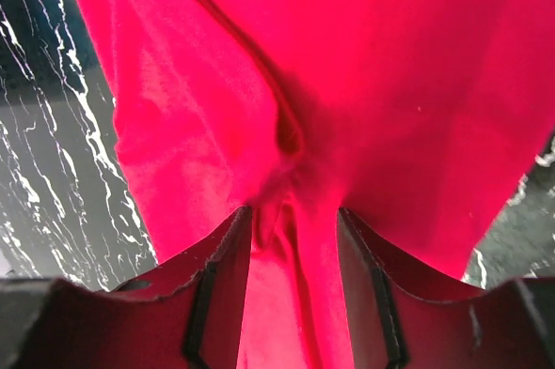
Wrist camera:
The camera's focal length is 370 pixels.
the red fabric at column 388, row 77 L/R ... right
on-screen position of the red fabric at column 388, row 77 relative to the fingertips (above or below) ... above
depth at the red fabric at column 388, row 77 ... 0.120 meters
